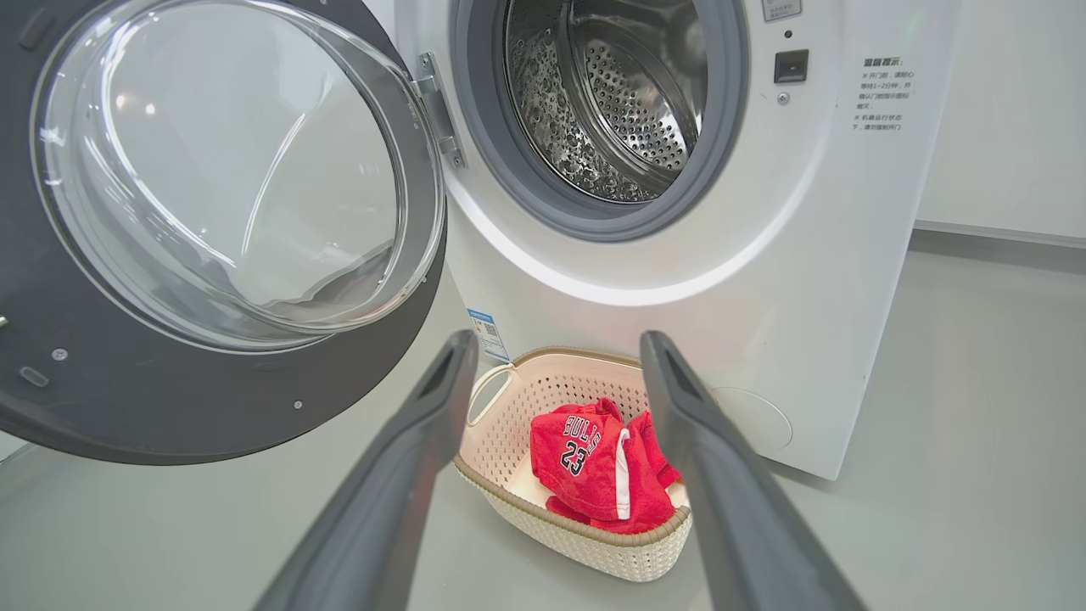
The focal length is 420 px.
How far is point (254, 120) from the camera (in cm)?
29.8
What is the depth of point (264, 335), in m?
0.320
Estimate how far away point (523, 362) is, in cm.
56.4
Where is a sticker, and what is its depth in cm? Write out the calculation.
Position in the image: (884, 92)
Opposite edges: (881, 56), (881, 132)
Size in the image = 132 - 56 = 76 px
Physical size ≈ 4.4 cm
Distance from the camera = focal length · physical size / size in the image = 420 · 4.4 / 76 = 24.3 cm
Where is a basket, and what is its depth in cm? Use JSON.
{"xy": [560, 376], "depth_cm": 58.0}
